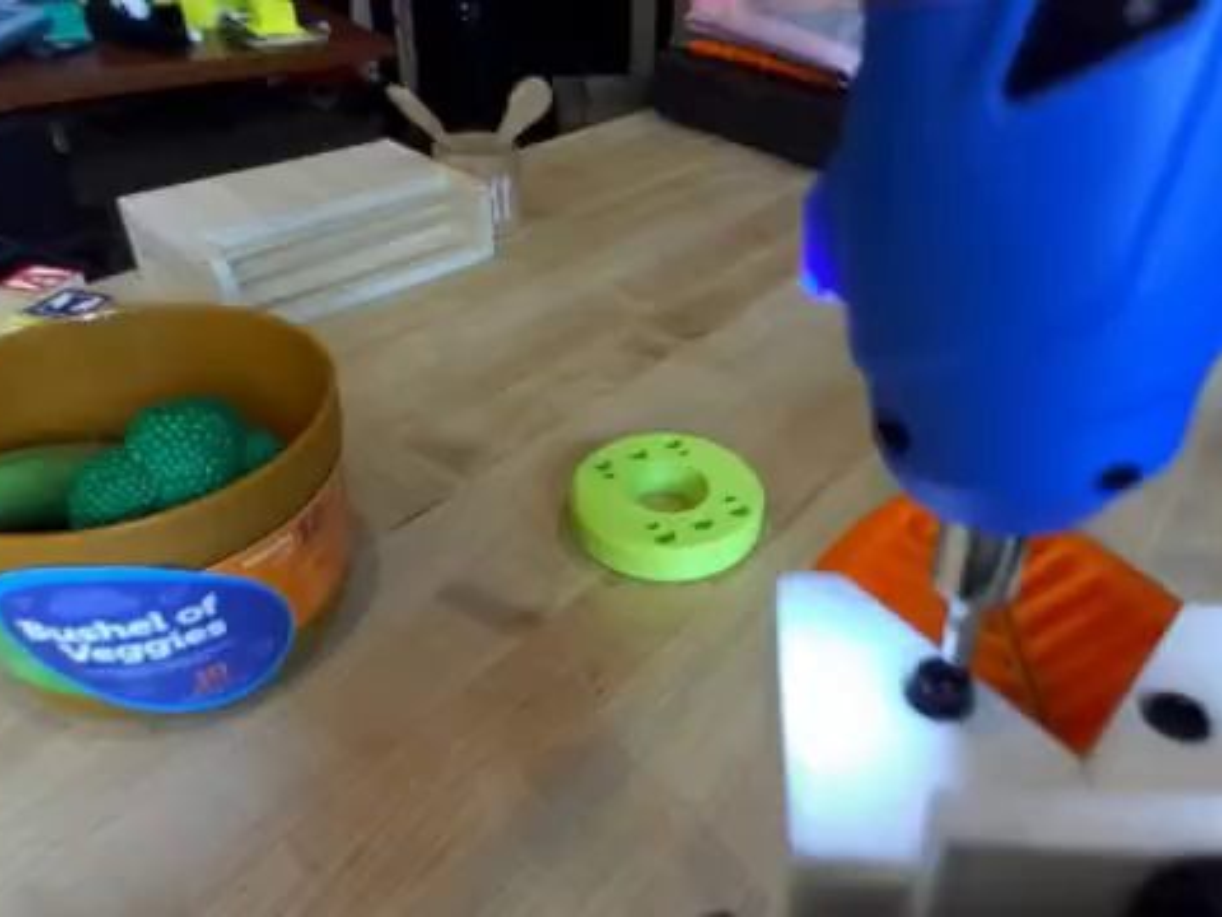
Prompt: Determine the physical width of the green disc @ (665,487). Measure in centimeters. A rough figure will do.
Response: 8cm.

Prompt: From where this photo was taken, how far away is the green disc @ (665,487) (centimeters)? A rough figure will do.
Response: 43cm.

